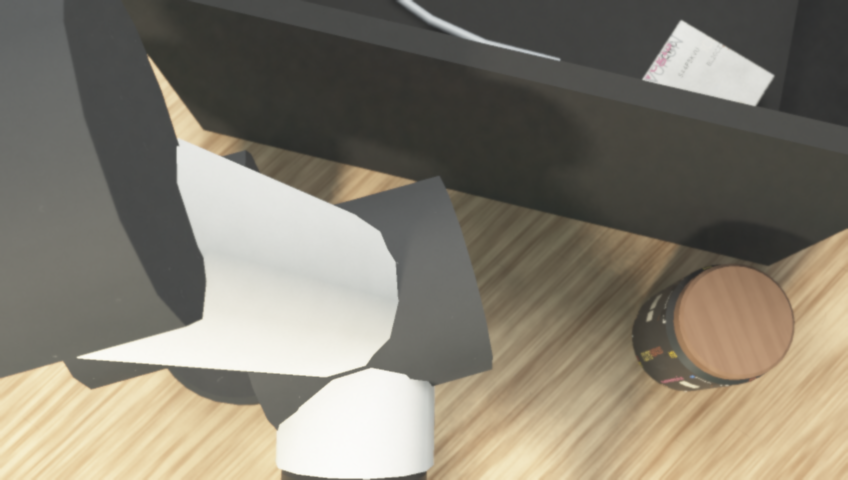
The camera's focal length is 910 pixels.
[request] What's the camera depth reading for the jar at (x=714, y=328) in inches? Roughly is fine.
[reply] 20 inches
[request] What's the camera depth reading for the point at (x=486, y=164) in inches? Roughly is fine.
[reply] 22 inches
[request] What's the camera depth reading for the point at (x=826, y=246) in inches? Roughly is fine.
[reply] 24 inches
